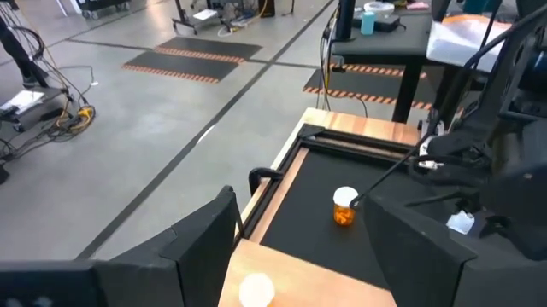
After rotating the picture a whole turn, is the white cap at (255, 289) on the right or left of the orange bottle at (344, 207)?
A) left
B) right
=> A
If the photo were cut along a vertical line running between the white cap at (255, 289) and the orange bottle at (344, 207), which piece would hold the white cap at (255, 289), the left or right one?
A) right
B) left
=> B
